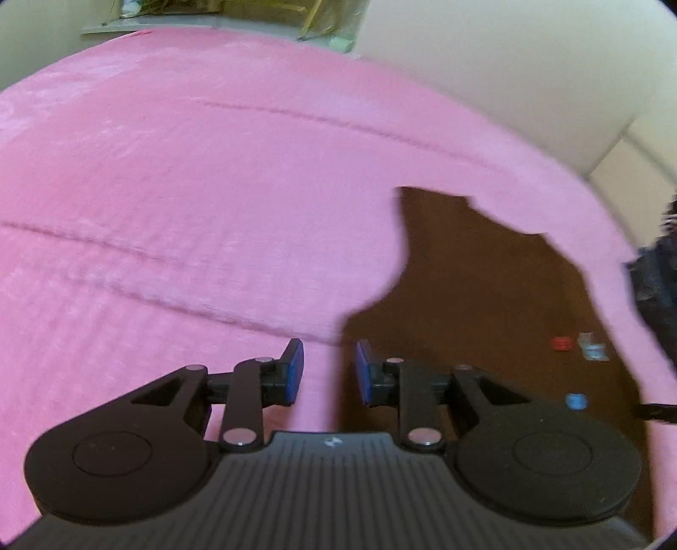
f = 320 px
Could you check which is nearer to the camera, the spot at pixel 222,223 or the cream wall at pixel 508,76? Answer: Pretty sure it's the spot at pixel 222,223.
